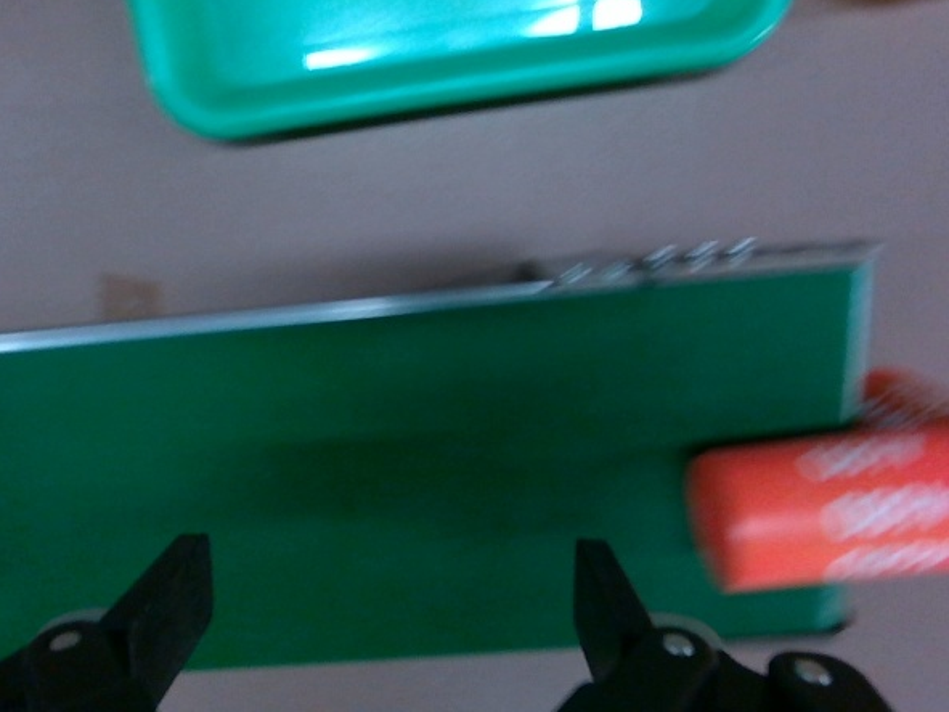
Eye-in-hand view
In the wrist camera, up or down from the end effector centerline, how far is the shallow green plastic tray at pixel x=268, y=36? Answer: Up 6.8 inches
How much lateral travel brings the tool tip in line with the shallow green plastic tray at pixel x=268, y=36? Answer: Left 2.4 inches
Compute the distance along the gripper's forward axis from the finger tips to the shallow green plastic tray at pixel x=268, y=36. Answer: 4.7 inches
